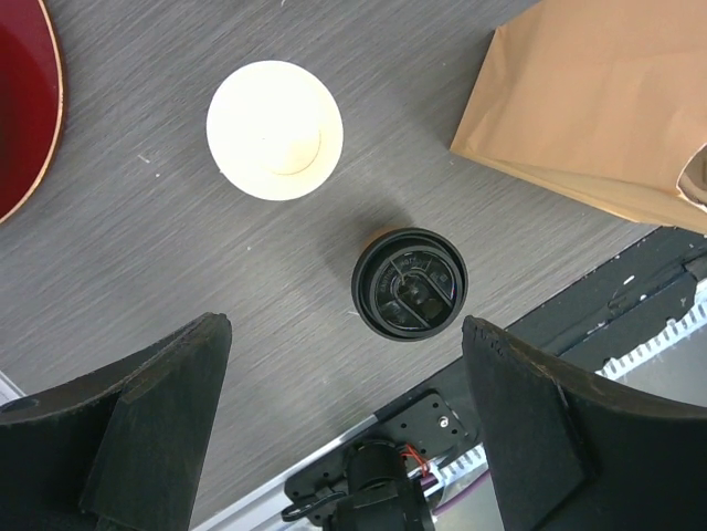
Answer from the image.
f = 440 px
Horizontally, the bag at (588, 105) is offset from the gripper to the right.
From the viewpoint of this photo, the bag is 209 mm away.
